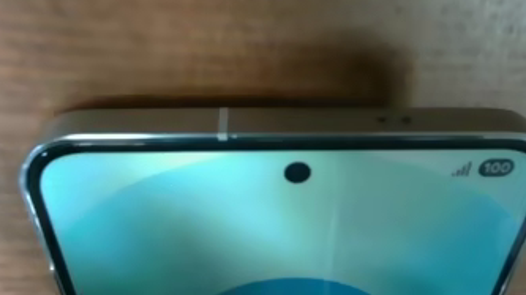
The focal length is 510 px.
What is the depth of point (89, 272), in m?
0.071
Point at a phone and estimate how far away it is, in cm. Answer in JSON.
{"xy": [285, 243], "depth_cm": 6.9}
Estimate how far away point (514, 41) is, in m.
0.082
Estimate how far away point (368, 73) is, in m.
0.079
